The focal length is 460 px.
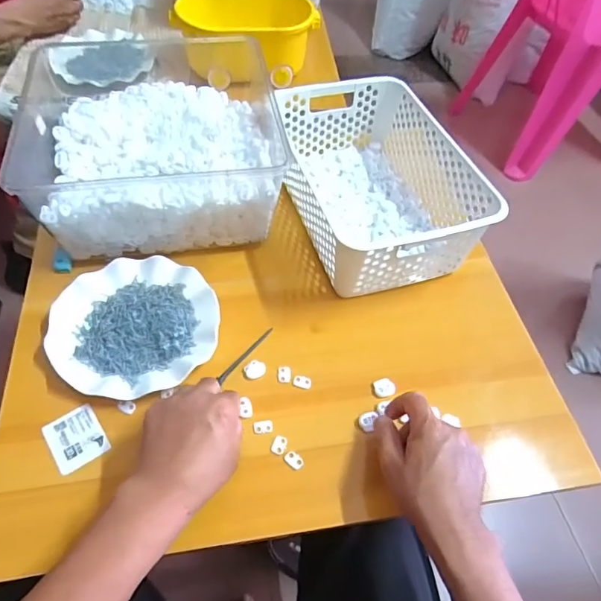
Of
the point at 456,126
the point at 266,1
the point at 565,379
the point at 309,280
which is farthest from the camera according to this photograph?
the point at 456,126

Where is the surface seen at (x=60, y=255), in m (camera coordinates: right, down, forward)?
(-0.303, -0.057, 0.580)

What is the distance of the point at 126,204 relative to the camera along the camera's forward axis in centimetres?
51.6

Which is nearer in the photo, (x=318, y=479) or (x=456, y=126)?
(x=318, y=479)

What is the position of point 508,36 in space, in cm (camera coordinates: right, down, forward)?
(65.9, -83.6, 150.8)

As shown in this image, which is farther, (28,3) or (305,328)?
(28,3)

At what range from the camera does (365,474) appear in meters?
0.487

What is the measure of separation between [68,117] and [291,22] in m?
0.422

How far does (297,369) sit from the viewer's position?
517 millimetres

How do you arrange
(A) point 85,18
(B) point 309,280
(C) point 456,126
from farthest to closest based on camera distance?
(C) point 456,126 → (A) point 85,18 → (B) point 309,280

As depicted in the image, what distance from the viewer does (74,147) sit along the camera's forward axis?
0.605m

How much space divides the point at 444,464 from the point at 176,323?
312 millimetres

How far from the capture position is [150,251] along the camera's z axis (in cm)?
58.0

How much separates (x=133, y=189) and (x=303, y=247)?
0.736 feet

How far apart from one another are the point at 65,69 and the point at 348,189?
0.548m

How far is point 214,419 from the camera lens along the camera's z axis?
15.17 inches

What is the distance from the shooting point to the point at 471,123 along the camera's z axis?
6.103 feet

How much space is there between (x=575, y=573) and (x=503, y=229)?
3.470 feet

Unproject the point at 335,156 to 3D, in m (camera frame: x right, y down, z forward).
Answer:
(0.054, -0.224, 0.726)

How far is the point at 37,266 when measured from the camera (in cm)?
58.0

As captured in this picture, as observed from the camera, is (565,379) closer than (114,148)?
No

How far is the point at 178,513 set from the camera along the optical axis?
13.68 inches

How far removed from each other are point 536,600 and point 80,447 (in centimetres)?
92.3
